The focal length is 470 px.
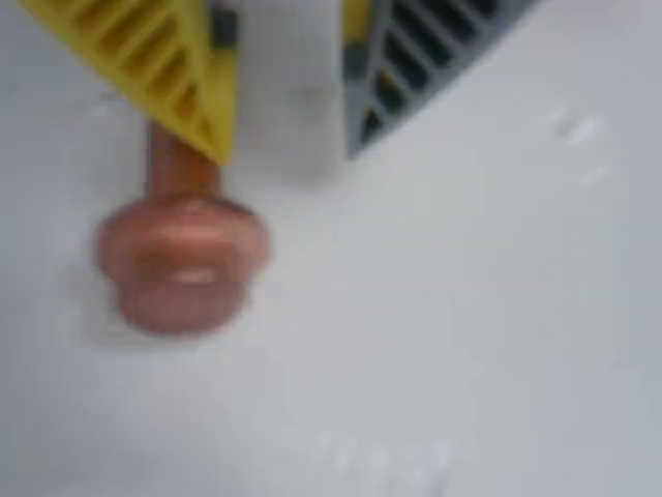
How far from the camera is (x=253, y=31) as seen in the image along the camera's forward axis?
0.130 meters

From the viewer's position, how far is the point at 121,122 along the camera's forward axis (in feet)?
0.431

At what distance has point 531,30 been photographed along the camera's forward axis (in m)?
0.137

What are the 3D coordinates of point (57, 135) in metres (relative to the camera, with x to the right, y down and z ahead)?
(-0.077, -0.032, 0.132)

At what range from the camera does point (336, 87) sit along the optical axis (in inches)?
5.36

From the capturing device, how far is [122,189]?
0.136 metres

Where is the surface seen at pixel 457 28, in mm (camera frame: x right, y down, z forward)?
(20, -34, 72)

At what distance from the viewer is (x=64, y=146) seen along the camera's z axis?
133mm

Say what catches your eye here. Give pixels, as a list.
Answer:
- white desk (465,312)
- copper-coloured round-headed bolt (181,264)

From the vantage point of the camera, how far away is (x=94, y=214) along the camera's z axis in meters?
0.138

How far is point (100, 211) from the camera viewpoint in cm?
13.7
